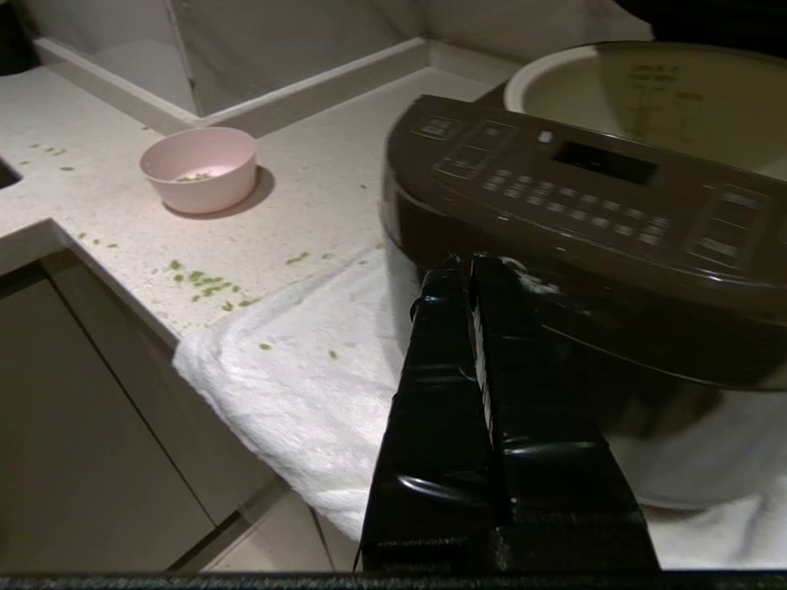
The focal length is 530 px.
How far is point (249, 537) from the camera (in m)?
1.086
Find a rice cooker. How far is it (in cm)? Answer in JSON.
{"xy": [693, 181], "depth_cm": 21.8}
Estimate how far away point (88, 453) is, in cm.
74.2
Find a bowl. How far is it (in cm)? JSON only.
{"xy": [197, 165], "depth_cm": 60.7}
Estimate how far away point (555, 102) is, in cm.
41.2
